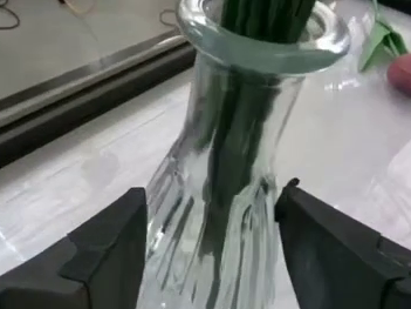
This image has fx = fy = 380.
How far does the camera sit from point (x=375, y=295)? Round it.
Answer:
6 cm
